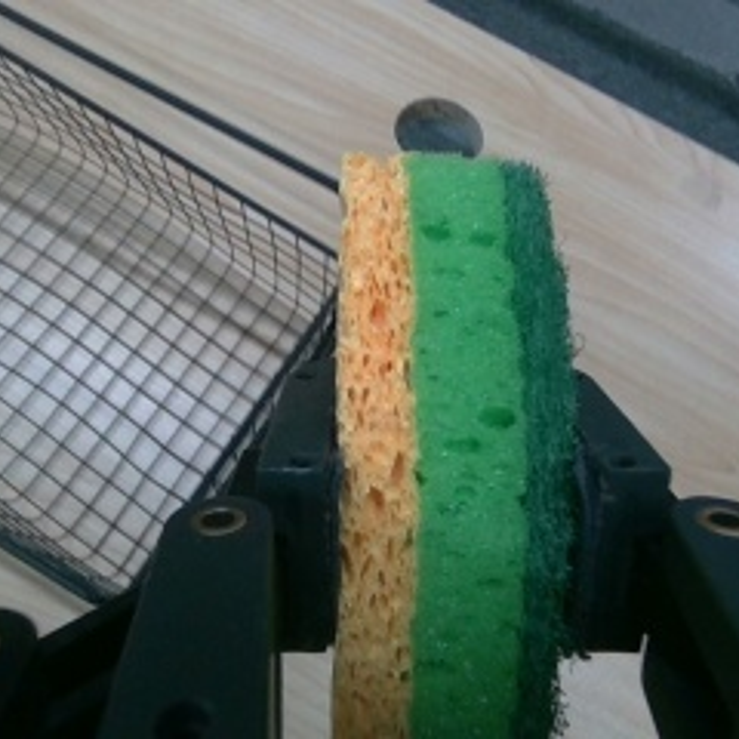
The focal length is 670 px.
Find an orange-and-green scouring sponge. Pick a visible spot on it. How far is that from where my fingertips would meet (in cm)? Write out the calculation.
Where the fingertips would meet: pixel (430, 408), depth ≈ 11.2 cm
Orange-and-green scouring sponge: pixel (454, 315), depth ≈ 8.0 cm
Forward = object depth − fingertip depth = 8.0 − 11.2 = -3.2 cm
Right of the fingertips ≈ 0.0 cm
Down from the fingertips ≈ -1.3 cm
Straight-line distance = √(forward² + right² + down²) = √((-3.2)² + 0.0² + (-1.3)²) = 3.5 cm
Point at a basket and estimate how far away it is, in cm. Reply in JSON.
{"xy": [35, 331], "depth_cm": 29.8}
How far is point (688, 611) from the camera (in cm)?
6.4
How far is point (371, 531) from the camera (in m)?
0.075
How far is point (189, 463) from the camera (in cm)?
28.7
